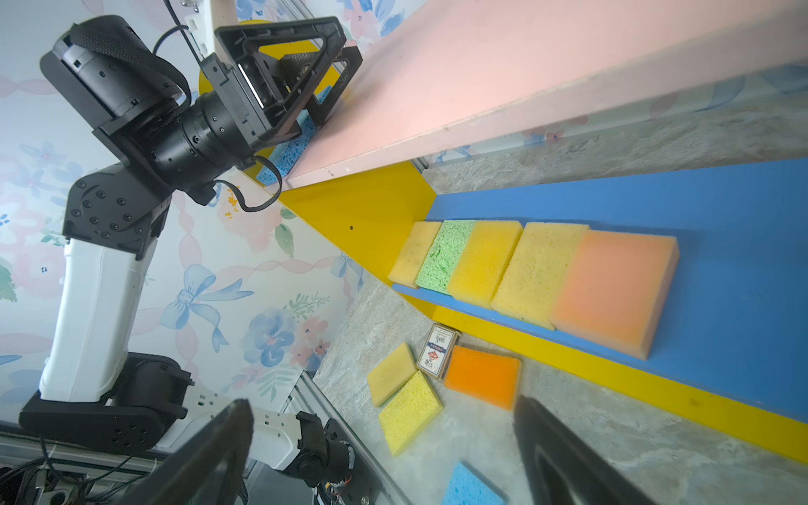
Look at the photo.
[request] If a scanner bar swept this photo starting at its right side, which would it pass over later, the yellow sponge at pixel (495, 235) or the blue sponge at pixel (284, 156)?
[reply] the blue sponge
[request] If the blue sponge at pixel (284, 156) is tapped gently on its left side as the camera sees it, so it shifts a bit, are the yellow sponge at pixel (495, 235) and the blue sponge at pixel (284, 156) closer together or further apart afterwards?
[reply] closer together
